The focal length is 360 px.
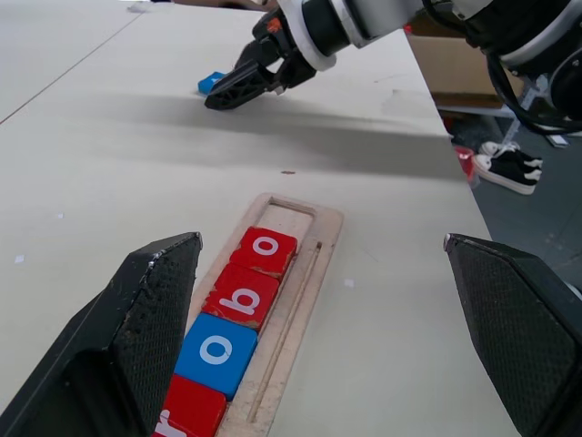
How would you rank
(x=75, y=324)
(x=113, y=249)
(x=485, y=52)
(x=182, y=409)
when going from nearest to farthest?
(x=75, y=324), (x=182, y=409), (x=113, y=249), (x=485, y=52)

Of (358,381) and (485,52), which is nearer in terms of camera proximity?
(358,381)

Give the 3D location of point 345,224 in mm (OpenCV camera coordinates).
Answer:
(34, 2, 227)

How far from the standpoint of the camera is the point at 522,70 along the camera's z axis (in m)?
0.262

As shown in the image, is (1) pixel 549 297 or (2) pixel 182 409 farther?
(2) pixel 182 409

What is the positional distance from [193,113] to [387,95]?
193mm

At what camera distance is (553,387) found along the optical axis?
0.201 ft

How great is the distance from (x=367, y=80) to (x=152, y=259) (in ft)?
1.217

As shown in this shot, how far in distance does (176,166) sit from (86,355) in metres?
0.218

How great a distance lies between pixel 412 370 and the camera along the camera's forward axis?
16.1 cm

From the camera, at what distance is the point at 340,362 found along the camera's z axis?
0.163 metres

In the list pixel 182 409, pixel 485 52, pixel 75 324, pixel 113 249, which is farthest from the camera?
pixel 485 52

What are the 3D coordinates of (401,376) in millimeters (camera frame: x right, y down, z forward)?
(49, 69, 159)

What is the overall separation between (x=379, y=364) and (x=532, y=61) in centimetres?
23.7

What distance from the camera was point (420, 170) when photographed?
275 millimetres

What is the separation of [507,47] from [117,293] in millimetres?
293

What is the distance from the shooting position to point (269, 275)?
0.186 meters

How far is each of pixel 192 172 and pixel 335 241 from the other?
0.375ft

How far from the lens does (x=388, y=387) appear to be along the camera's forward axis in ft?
0.510

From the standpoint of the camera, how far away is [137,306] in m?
0.065

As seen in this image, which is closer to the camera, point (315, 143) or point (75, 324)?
point (75, 324)

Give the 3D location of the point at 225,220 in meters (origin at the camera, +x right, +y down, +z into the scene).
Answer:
(-0.040, 0.000, 0.223)

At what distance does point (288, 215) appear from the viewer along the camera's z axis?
0.740 feet
